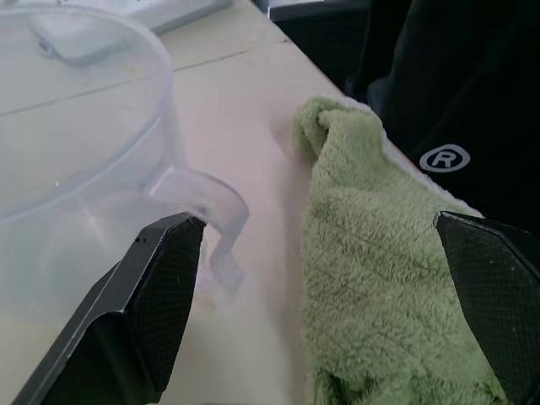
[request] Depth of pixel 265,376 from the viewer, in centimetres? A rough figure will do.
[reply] 14 cm
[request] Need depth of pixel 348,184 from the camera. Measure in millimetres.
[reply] 166 mm
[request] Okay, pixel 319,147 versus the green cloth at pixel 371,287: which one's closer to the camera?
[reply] the green cloth at pixel 371,287
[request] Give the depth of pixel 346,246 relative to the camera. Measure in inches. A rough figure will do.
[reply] 6 in
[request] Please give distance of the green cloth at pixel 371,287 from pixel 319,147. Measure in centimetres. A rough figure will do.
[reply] 10 cm
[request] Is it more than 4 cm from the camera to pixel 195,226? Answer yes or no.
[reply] yes
